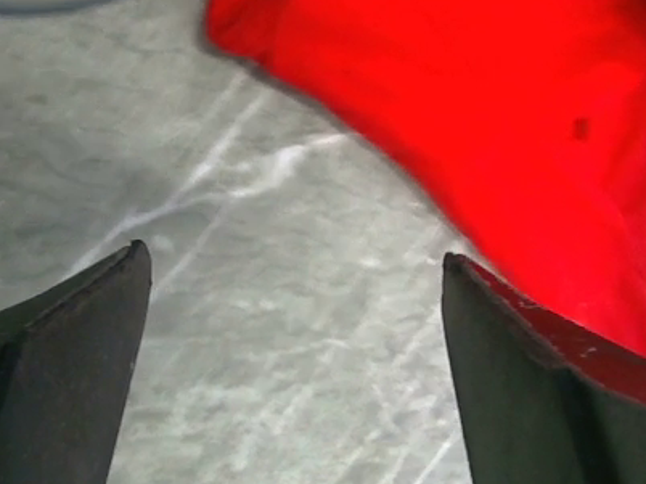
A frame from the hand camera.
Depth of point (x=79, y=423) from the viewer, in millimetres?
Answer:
111 mm
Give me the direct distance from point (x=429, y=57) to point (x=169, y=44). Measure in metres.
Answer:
0.113 m
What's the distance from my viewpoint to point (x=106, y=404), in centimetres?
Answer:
12.5 cm
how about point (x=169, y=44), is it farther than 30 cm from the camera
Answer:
no
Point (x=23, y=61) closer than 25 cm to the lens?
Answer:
yes
